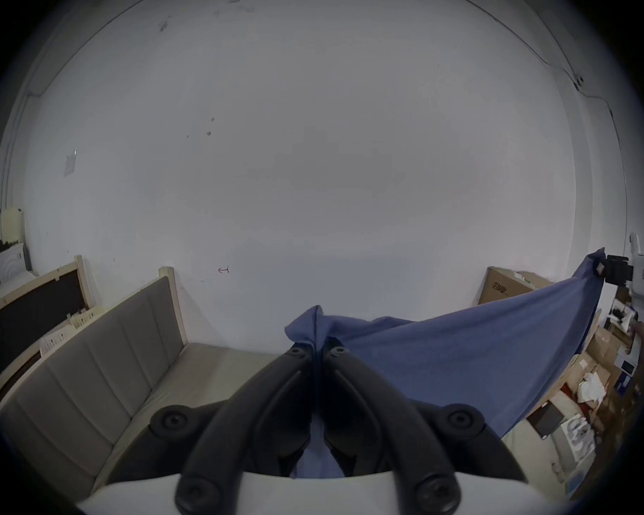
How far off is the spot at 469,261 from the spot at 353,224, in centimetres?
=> 59.9
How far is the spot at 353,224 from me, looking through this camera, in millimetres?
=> 730
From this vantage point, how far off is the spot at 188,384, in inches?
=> 22.2
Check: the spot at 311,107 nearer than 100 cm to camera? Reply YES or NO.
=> YES
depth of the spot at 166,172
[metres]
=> 0.632
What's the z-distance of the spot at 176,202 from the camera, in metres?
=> 0.670
